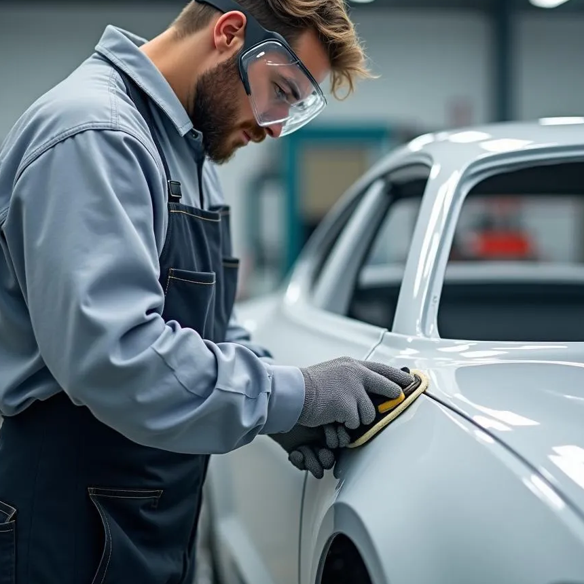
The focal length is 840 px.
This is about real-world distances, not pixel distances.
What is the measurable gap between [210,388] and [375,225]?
4.50 ft

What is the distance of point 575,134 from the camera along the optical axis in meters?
1.83

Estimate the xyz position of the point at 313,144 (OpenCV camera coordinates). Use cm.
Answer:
(25, -172, 985)

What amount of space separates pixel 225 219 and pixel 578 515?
0.97 m

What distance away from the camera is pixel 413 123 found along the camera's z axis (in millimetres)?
10873

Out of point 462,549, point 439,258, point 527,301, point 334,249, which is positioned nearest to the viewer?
point 462,549

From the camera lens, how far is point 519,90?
439 inches

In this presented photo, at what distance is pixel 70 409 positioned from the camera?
1387 millimetres

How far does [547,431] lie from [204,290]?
613mm

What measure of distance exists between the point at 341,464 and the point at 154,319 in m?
0.45

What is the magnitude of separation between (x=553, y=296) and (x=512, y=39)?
27.3 ft

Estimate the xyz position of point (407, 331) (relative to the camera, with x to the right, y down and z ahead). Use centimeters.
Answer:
(23, 8, 164)

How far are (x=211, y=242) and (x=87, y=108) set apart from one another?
370 mm

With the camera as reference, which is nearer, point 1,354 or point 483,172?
point 1,354

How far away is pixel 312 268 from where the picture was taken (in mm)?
2816

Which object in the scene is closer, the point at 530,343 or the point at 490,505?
the point at 490,505

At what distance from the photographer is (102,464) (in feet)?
4.62

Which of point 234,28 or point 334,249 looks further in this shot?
point 334,249

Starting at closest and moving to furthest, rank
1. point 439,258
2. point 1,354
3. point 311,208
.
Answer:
1. point 1,354
2. point 439,258
3. point 311,208

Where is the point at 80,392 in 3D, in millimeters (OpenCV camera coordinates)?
(-297, 141, 1182)

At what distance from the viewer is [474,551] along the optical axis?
3.52 ft

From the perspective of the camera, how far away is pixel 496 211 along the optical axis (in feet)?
33.7

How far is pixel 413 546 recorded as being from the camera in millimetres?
1151
